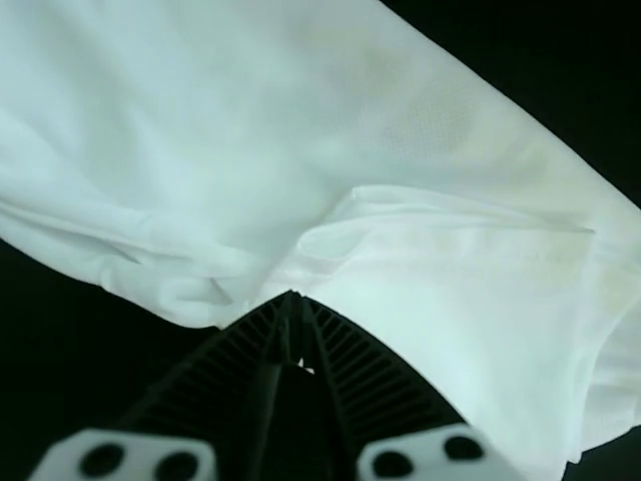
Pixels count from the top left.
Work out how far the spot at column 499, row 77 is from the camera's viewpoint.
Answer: 158 mm, roughly.
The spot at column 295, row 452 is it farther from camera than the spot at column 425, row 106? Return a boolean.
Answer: true
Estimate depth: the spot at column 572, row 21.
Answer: 152 mm from the camera.
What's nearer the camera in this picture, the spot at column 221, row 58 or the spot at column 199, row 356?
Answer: It looks like the spot at column 199, row 356 is nearer.
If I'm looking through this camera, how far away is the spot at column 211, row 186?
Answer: About 158 mm from the camera.
